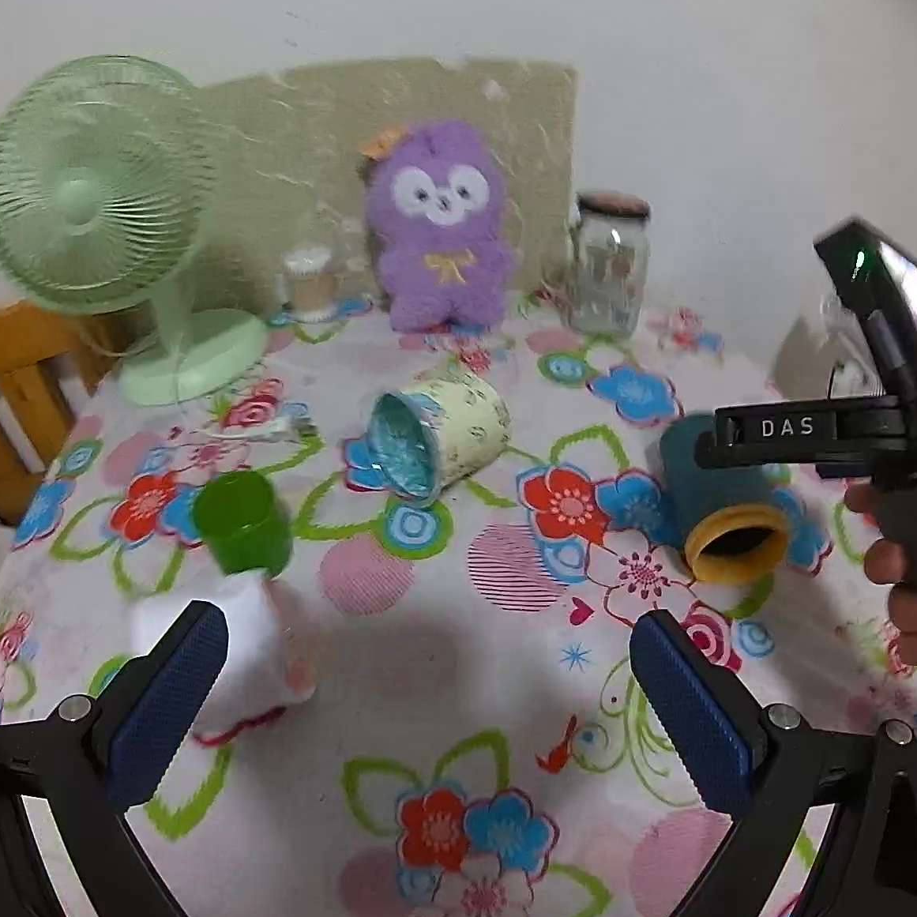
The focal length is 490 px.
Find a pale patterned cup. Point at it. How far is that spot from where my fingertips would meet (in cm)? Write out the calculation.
Where the fingertips would meet: pixel (425, 592), depth ≈ 13.1 cm
Pale patterned cup: pixel (437, 430), depth ≈ 26.9 cm
Ahead = object depth − fingertip depth = 26.9 − 13.1 = 13.8 cm
Right of the fingertips ≈ 0.7 cm
Down from the fingertips ≈ -5.5 cm
Distance = √(ahead² + right² + down²) = √(13.8² + 0.7² + (-5.5)²) = 14.9 cm
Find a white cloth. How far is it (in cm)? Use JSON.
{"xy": [256, 643], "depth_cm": 17.7}
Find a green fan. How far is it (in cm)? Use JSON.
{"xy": [106, 216], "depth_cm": 25.7}
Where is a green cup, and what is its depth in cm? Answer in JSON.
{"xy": [244, 520], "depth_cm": 26.6}
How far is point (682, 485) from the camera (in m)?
0.268
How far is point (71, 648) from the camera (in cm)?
22.7
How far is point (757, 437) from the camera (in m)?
0.165
